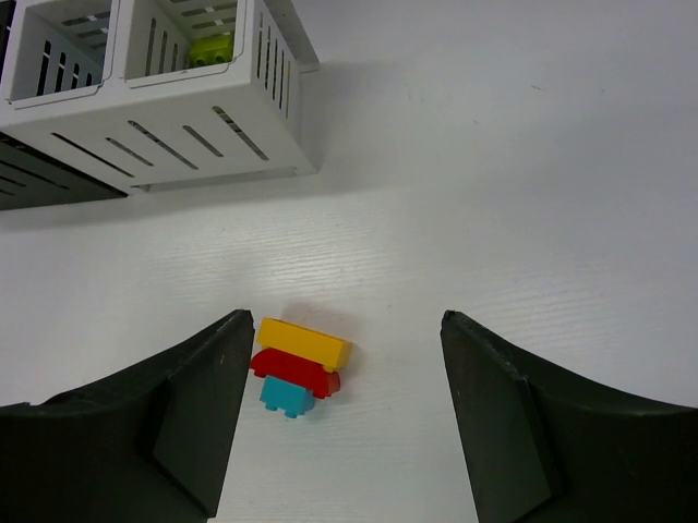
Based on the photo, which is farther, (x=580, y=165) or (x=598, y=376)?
(x=580, y=165)

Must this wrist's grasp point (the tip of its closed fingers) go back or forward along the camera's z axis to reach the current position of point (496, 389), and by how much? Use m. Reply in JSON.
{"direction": "back", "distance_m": 0.056}

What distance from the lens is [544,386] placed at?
8.0 centimetres

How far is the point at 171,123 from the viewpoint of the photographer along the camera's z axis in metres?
0.280

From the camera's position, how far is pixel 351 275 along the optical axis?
337 mm

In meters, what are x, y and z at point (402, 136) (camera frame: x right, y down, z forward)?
(0.047, -0.100, 0.350)

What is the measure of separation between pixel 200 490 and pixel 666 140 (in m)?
0.359

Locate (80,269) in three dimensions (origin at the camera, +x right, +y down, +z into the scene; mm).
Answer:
(-251, 9, 403)

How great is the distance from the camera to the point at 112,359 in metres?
0.375

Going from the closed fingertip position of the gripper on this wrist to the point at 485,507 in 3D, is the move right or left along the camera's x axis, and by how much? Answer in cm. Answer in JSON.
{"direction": "right", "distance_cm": 3.4}

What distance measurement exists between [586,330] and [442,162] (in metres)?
0.160

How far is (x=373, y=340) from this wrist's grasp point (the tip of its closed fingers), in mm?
180

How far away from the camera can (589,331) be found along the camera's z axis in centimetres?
28.9

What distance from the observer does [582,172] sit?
311 millimetres

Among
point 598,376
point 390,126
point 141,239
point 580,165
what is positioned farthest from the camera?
point 141,239

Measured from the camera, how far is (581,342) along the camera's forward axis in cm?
28.9

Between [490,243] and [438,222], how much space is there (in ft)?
0.134

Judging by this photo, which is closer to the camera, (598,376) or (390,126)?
(598,376)

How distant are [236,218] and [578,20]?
12.60 inches

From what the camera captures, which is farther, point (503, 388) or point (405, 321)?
point (405, 321)

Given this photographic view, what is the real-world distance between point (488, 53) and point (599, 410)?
1.154 feet

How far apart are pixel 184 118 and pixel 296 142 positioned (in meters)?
0.076

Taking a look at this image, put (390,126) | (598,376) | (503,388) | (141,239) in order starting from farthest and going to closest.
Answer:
(141,239) > (390,126) > (598,376) > (503,388)

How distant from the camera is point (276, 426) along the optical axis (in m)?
0.328

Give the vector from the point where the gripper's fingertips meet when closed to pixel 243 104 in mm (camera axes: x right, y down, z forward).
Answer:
(-62, -115, 111)

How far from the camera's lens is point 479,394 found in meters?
0.106

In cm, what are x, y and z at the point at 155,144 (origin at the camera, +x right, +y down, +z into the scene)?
(-13.6, -8.3, 30.7)
